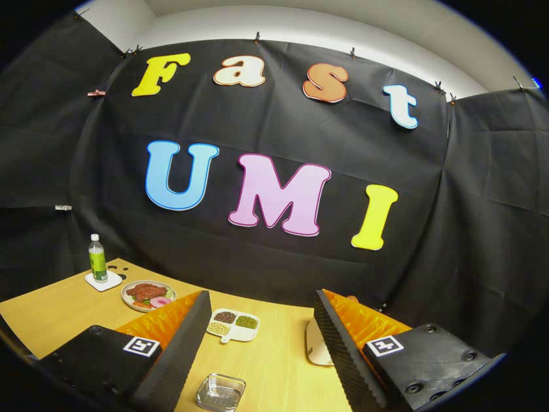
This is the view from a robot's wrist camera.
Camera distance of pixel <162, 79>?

~74.4 centimeters

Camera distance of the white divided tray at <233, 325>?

~54.3 centimeters

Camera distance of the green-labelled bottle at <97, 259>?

~54.5 centimeters

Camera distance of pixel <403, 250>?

~78.2 centimeters

